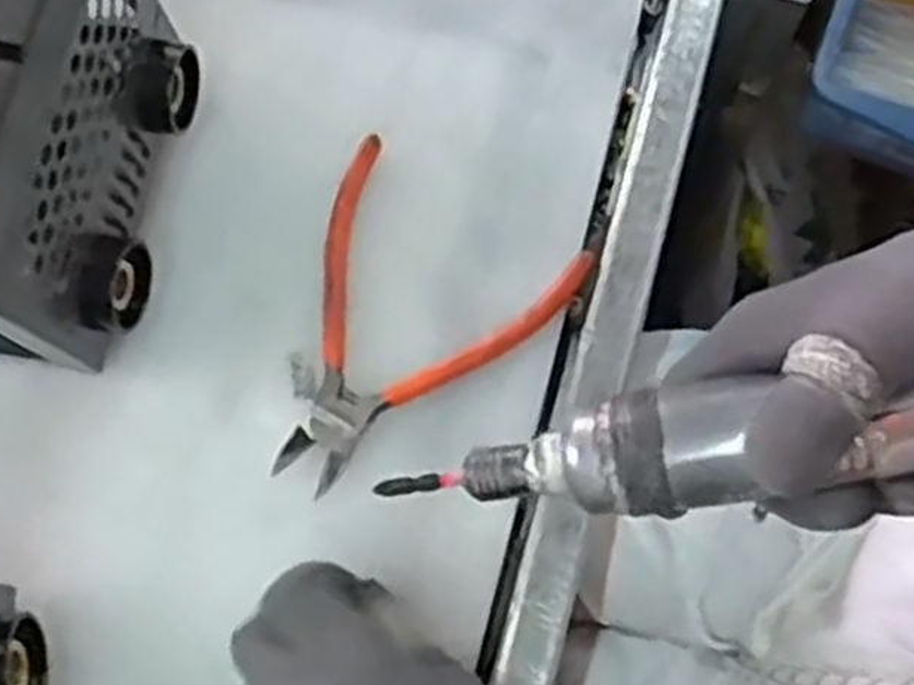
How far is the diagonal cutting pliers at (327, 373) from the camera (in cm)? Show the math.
Edge pixels: (273, 473), (595, 249)
Real span parallel to the image plane ≈ 16.3 cm
Span in the image = √((595 − 273)² + (473 − 249)²) = 392 px
Focal length ≈ 1170 px
Distance from the camera = focal length × real span / span in the image = 1170 × 16.3 / 392 = 48.7 cm
